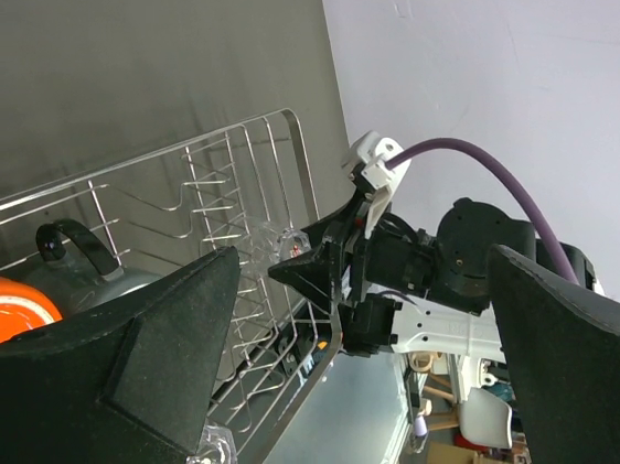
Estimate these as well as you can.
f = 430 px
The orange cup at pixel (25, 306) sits 19.2cm from the gripper's fingertips.
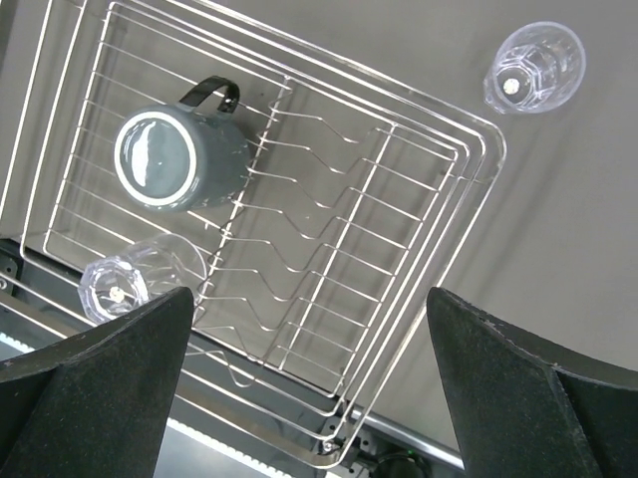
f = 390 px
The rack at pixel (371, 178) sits 25.6cm from the gripper's fingertips.
